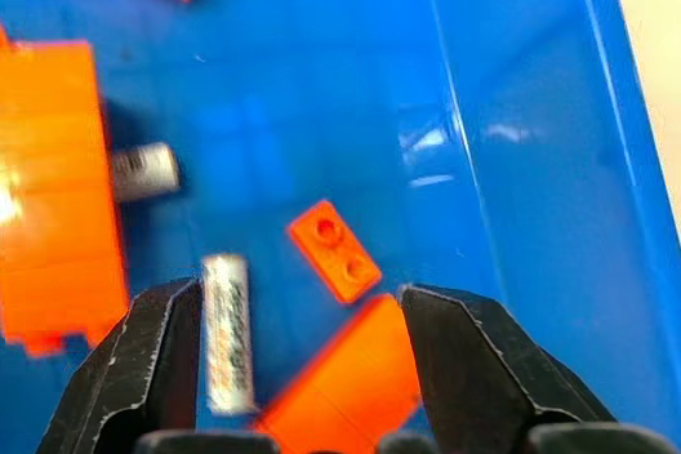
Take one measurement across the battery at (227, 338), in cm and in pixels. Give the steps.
Physical span ≈ 4.6 cm
Edges: (223, 254), (231, 415)
Span in pixels = √((231 - 223)² + (415 - 254)²) = 161 px
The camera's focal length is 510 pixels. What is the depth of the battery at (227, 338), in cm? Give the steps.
Depth = focal length · physical span / span in pixels = 510 · 4.6 / 161 = 14.6 cm
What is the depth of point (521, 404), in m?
0.065
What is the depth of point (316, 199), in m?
0.167
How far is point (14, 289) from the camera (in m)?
0.121
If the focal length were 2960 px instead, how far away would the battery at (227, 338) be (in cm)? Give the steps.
Depth = focal length · physical span / span in pixels = 2960 · 4.6 / 161 = 84.6 cm
